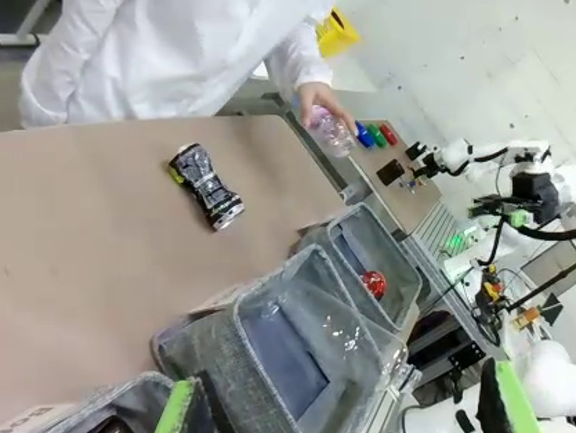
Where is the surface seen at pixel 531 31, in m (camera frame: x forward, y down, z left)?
(2.892, -1.252, -1.580)

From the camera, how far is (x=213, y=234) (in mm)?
733

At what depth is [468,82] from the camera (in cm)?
316.3

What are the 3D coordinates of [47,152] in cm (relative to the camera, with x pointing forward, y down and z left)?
(56.7, -8.1, 29.6)

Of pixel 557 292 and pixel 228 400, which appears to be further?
pixel 557 292

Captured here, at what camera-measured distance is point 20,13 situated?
2.034 m

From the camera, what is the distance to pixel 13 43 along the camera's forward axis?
6.176ft

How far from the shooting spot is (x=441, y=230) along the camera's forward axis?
2.376 meters

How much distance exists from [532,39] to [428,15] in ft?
2.386

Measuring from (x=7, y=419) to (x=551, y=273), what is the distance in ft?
8.410

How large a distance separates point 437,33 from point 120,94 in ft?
9.550

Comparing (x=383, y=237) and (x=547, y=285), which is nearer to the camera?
(x=383, y=237)

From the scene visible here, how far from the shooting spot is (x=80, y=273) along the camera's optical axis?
508 millimetres

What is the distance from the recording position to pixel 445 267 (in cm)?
203.3

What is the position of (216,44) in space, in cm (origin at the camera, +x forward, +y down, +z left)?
(81.0, -29.0, 12.3)

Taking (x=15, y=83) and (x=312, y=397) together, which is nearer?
(x=312, y=397)

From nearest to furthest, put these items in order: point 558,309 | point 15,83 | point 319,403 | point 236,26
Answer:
1. point 319,403
2. point 236,26
3. point 15,83
4. point 558,309

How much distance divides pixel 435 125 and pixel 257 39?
2699 mm

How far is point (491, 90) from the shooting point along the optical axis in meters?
3.103

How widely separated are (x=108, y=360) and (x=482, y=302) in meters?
1.873

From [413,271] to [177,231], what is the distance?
1.868 feet

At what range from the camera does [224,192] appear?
73.4 cm

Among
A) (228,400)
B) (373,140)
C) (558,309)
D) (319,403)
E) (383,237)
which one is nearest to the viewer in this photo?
(228,400)
